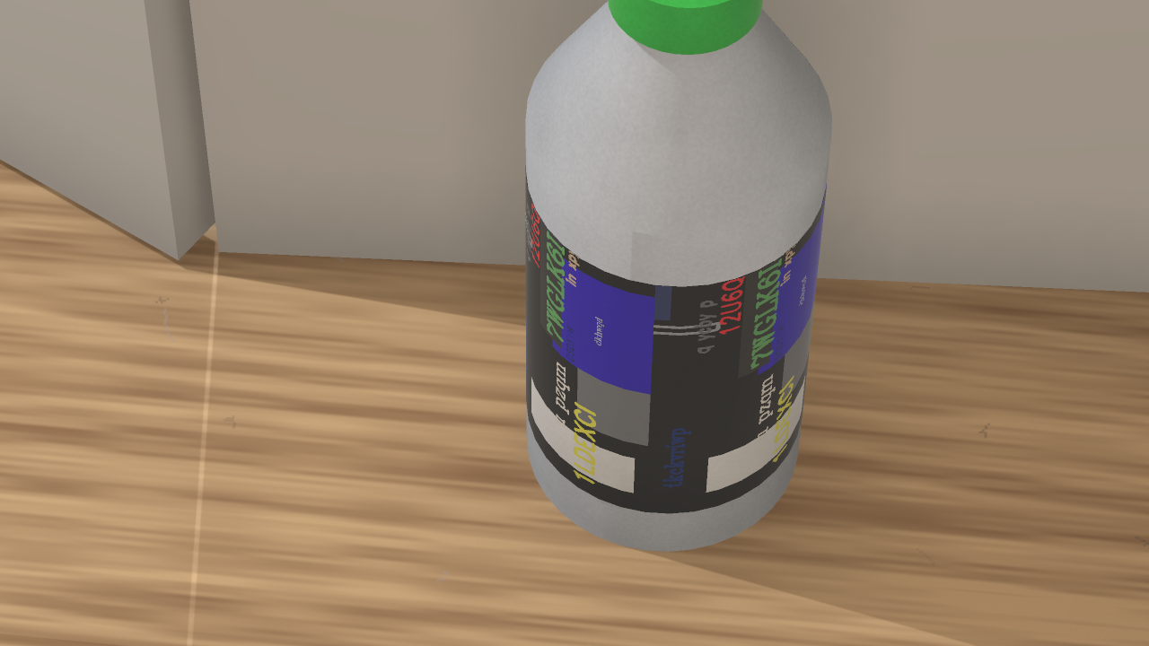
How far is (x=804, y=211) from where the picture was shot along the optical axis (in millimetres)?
683

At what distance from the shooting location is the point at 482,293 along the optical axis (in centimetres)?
80.0

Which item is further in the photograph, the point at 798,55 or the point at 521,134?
the point at 521,134

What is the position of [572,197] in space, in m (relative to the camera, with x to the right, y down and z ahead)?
(0.000, -0.025, 0.673)

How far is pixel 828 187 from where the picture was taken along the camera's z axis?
2.550ft

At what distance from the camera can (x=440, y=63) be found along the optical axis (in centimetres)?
75.0

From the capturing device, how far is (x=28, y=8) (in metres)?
0.76

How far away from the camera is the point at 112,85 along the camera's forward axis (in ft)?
2.50

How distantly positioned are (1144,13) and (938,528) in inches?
4.85

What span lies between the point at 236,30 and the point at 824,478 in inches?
6.48

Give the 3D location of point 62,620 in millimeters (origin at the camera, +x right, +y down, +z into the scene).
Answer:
(-111, 65, 744)

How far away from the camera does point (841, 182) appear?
775mm

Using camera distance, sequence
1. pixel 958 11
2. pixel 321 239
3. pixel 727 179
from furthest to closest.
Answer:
pixel 321 239
pixel 958 11
pixel 727 179

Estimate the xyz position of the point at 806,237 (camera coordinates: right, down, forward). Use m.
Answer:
(0.047, -0.017, 0.691)

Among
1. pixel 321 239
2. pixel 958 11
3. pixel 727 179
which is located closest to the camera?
pixel 727 179

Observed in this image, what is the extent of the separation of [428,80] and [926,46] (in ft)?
0.36

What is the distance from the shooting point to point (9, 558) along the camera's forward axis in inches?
29.67

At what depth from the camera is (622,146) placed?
0.66 m

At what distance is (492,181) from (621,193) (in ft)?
0.39

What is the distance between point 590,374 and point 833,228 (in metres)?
0.10

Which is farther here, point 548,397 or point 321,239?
point 321,239

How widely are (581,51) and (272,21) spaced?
0.10 metres
